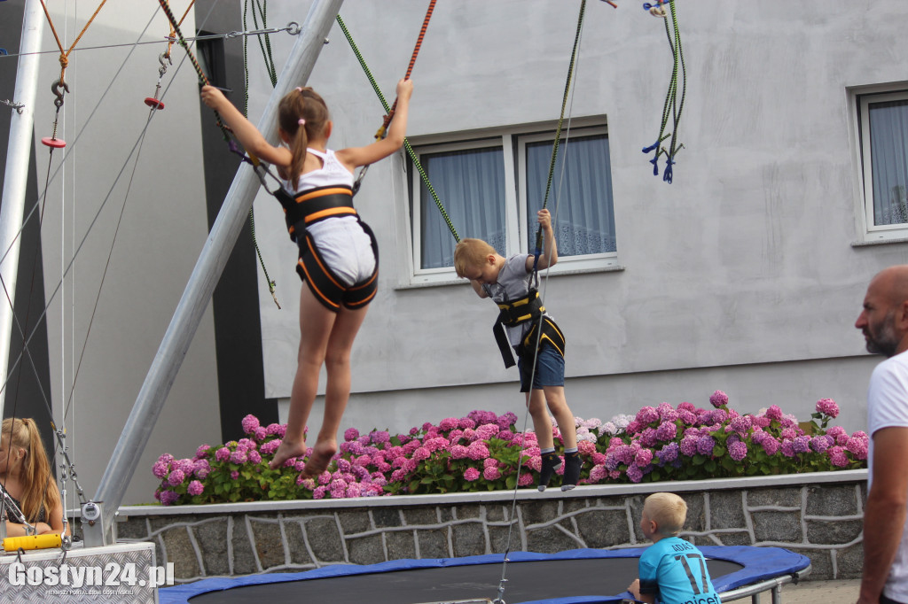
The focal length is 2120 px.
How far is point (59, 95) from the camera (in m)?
10.04
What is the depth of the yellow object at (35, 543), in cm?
802.3
